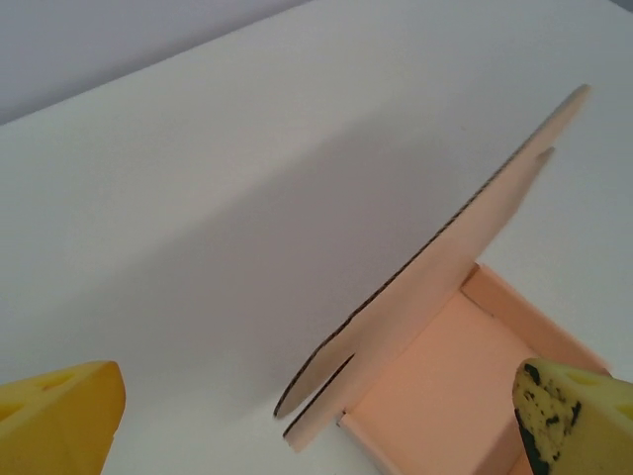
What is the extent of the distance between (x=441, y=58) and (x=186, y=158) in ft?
1.05

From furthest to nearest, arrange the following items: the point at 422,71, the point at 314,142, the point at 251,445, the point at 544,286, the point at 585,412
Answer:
1. the point at 422,71
2. the point at 314,142
3. the point at 544,286
4. the point at 251,445
5. the point at 585,412

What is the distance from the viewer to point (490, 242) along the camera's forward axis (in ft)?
1.10

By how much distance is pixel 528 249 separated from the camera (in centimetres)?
33.9

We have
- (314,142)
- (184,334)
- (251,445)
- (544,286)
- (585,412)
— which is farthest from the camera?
(314,142)

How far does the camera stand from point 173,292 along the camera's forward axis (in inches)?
11.68

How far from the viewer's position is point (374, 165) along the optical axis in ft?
1.22

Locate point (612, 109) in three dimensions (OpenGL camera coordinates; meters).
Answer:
(0.341, 0.146, -0.437)

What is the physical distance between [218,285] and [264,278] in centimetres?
3.6

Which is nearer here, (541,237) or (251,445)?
(251,445)

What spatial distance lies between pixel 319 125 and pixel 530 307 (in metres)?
0.25

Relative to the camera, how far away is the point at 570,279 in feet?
1.07

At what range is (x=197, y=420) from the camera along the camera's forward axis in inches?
10.07

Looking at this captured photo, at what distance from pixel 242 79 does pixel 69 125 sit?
176mm

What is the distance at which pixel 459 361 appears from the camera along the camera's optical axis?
28.7cm

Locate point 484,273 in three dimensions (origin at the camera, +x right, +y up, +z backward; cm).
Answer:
(13.0, -2.7, -29.2)

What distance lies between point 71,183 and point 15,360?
0.15 metres

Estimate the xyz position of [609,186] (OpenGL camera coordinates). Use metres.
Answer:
(0.295, 0.051, -0.381)

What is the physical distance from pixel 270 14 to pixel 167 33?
0.14 meters

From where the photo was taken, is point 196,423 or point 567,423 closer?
point 567,423

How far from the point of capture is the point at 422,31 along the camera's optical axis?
1.581 feet

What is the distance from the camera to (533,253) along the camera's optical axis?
1.106ft

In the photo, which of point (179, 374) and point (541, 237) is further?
point (541, 237)
